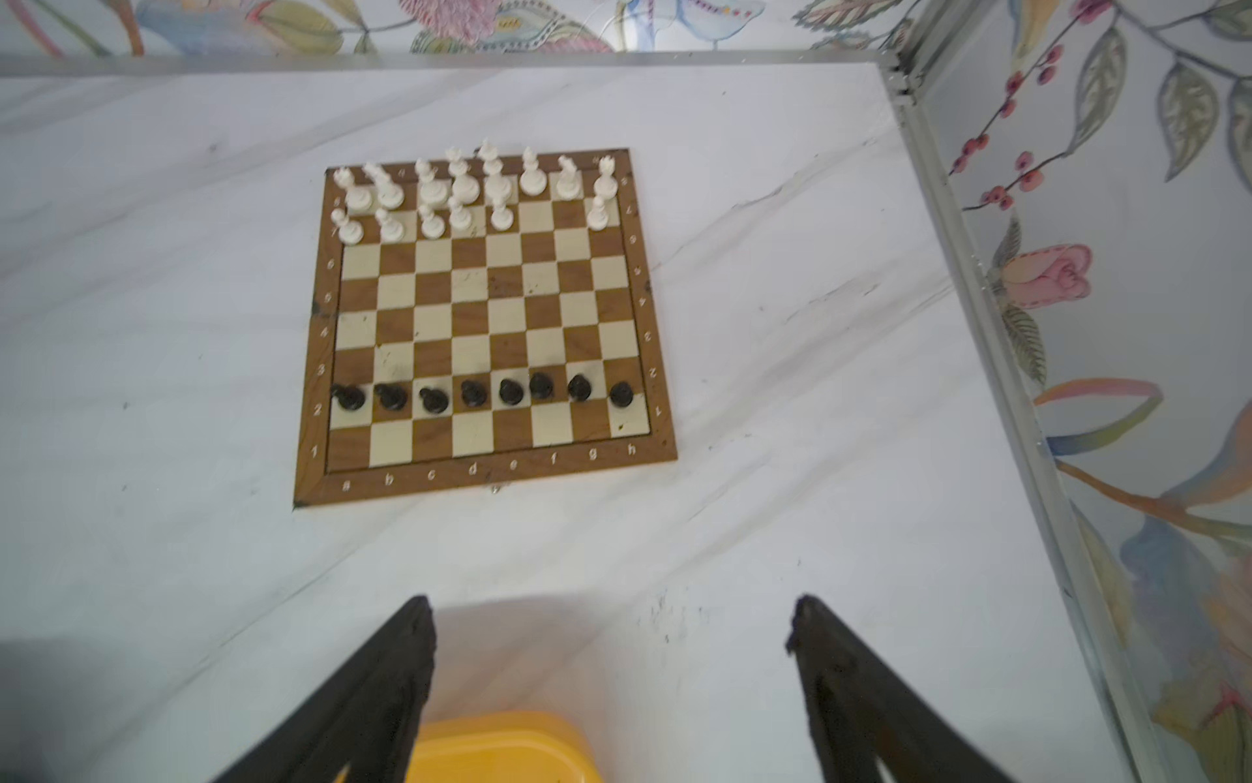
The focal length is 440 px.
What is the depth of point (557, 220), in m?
0.336
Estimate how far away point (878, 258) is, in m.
0.357
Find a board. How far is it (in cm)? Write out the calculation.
Location: (484, 305)
Opposite edges: (308, 338), (653, 299)
Apparent span = √((653 − 308)² + (338 − 299)²) = 347 px
True span ≈ 23.8 cm
Depth = focal length × true span ÷ apparent span = 440 × 23.8 ÷ 347 = 30.2 cm
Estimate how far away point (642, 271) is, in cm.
32.5
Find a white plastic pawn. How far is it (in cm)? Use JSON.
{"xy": [532, 181], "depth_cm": 33.6}
